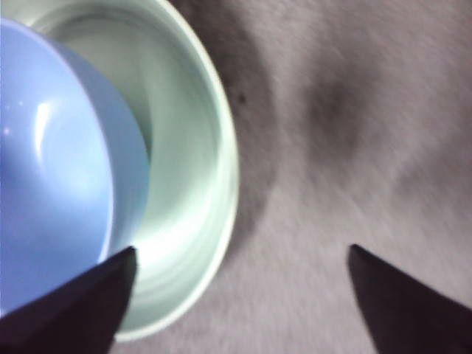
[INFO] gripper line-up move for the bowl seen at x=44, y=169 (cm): 12.1 to the left and 0.2 up
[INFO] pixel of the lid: not in the image
